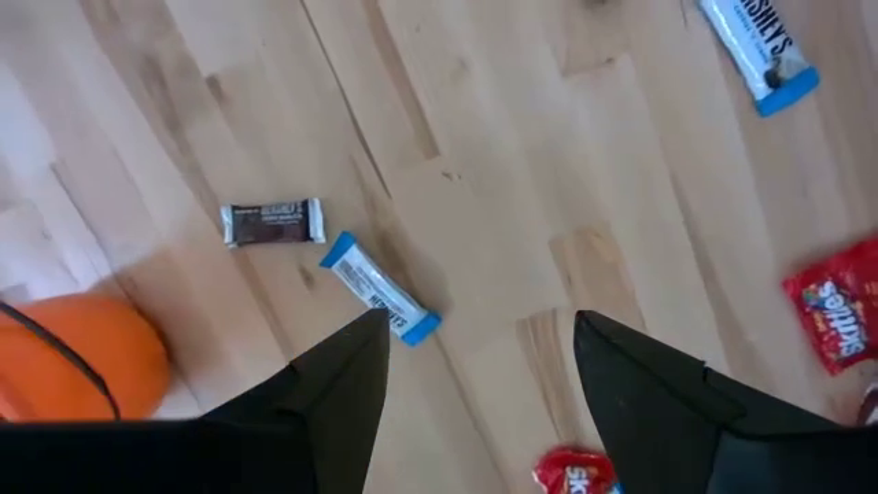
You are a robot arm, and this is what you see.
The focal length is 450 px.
**Question:** Which side edge of the image is the orange bucket at pixel (50, 391) not close to, left or right?
**Answer:** right

**Question:** Placing a thin print of this photo face down on a lightbox and looking down through the paper, which side would the orange bucket at pixel (50, 391) appear on: left or right?
**Answer:** right

